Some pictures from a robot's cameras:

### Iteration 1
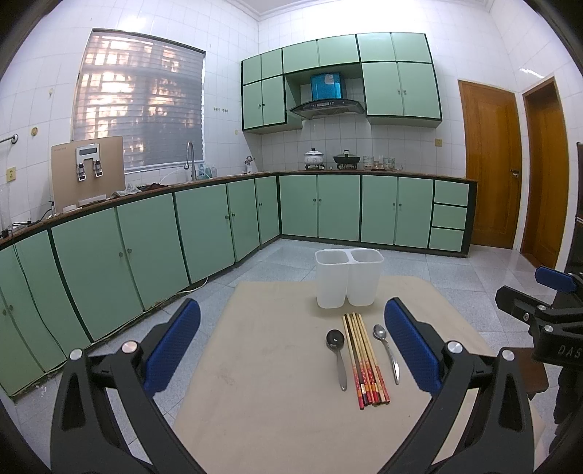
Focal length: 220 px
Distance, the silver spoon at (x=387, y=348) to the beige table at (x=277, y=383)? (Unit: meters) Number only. 0.21
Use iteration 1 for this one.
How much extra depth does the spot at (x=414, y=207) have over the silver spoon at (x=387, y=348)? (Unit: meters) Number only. 1.58

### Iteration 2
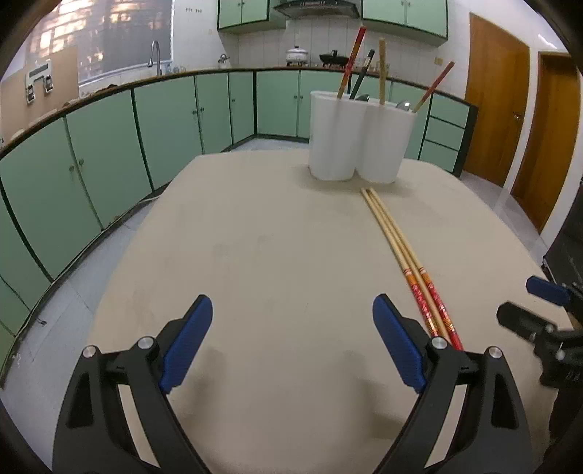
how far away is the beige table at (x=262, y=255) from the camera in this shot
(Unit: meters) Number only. 0.20
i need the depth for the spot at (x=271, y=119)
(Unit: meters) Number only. 2.08
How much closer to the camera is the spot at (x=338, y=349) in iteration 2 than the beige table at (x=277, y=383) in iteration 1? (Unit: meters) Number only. 0.17
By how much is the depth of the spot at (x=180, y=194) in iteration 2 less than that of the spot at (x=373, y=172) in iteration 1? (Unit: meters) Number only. 1.73
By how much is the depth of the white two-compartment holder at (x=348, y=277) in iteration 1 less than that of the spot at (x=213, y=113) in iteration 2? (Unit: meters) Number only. 1.01
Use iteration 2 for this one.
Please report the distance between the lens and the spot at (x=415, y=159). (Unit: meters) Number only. 1.78
